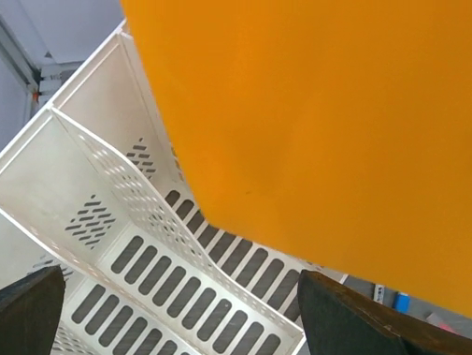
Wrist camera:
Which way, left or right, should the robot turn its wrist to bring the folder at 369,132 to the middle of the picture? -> right
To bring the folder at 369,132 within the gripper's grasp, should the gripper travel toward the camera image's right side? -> yes
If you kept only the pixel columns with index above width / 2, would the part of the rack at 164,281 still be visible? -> no
